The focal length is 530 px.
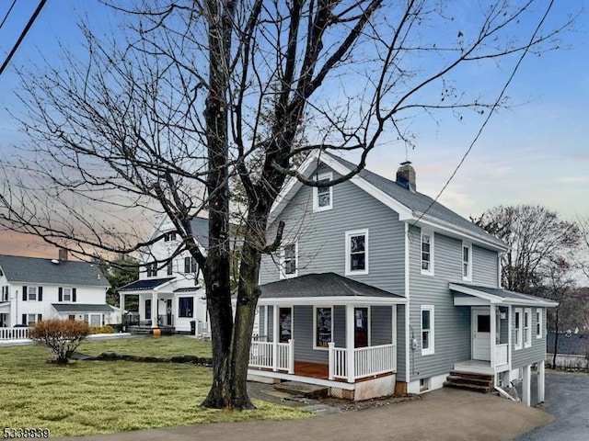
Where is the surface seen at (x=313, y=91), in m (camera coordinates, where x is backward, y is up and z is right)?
(-9.63, 2.37, 0.35)

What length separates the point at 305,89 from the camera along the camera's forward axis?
9.45 metres

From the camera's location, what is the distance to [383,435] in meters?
10.2

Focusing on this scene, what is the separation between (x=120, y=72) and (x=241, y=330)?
532 centimetres

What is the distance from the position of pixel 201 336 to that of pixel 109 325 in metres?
8.98

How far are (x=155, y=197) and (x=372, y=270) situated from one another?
8802 millimetres

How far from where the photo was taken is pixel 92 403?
10625mm

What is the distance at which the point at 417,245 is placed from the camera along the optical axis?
16047 mm

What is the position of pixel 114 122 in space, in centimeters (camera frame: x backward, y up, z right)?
(-915, 170, -313)

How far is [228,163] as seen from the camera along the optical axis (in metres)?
8.25

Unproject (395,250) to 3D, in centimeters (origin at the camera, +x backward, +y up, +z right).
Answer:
(-1573, -89, 301)

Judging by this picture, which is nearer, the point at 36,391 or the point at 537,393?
the point at 36,391

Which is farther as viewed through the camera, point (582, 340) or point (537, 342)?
point (582, 340)

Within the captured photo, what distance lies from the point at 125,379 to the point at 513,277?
2931cm

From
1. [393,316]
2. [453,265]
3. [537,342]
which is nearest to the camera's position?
[393,316]

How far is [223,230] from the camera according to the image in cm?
1061

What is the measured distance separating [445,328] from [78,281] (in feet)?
113

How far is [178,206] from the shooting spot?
32.1ft

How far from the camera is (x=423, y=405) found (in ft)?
45.2

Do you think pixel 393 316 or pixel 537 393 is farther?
pixel 537 393

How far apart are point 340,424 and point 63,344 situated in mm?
11070

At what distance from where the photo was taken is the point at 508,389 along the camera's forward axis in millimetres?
19062

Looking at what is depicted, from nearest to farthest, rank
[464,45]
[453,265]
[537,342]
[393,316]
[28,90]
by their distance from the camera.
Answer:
[464,45] < [28,90] < [393,316] < [453,265] < [537,342]
